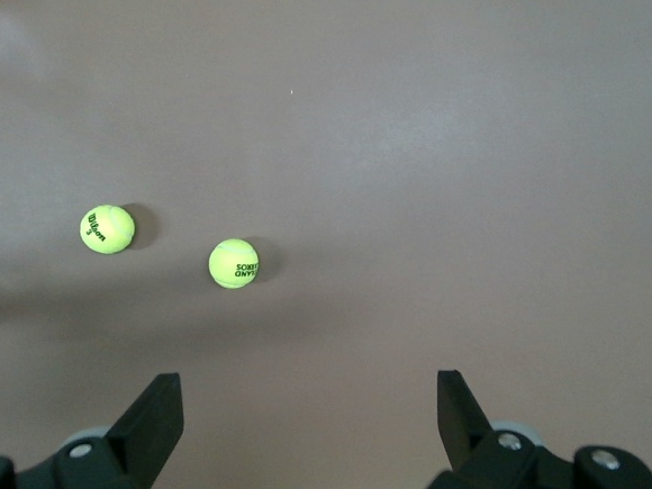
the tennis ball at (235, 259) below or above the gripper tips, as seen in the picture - Above
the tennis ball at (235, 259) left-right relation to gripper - Left
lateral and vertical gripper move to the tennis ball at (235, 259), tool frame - 125 mm left and 41 mm down
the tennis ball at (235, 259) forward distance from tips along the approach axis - 426 mm
